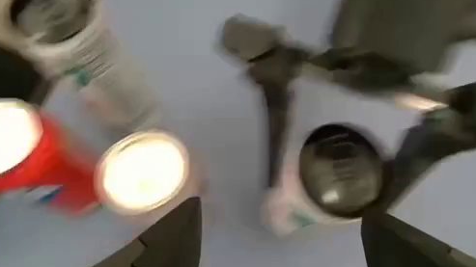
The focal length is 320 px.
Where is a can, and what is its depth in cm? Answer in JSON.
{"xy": [12, 151], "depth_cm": 20.8}
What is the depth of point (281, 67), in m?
0.177
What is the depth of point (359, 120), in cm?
35.2
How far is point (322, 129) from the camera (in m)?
0.178
